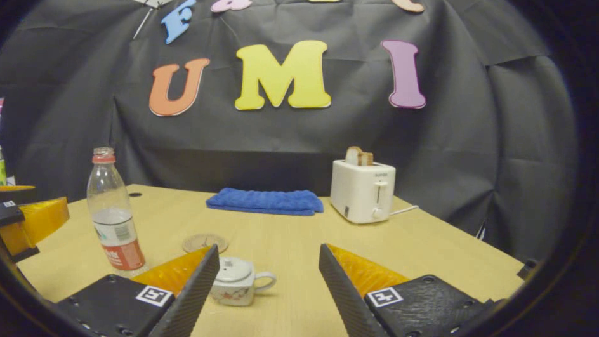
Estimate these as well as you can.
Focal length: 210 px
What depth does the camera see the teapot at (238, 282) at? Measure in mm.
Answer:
From where the picture was taken, the teapot at (238, 282) is about 183 mm away.
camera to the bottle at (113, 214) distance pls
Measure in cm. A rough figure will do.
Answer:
The camera sees the bottle at (113, 214) at a depth of 17 cm.
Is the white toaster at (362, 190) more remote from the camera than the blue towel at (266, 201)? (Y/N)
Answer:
N
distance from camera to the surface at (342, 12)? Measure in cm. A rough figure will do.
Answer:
The distance from the camera to the surface at (342, 12) is 64 cm.
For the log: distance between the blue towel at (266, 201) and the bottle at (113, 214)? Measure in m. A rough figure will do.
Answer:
Taking depth into account, the blue towel at (266, 201) and the bottle at (113, 214) are 0.52 m apart.
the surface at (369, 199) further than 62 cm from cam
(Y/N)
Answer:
N
